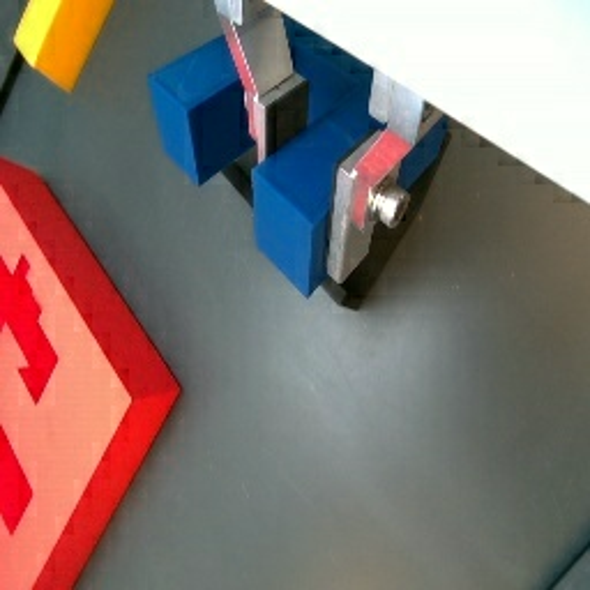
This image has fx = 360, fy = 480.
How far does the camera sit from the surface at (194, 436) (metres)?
0.270 metres

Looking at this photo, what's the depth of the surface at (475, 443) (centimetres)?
20.4 centimetres

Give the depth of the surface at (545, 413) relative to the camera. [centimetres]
19.3 centimetres

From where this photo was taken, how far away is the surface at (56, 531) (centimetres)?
24.3 centimetres

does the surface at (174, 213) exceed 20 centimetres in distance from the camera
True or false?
true

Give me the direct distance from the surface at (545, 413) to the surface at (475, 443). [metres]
0.037 metres

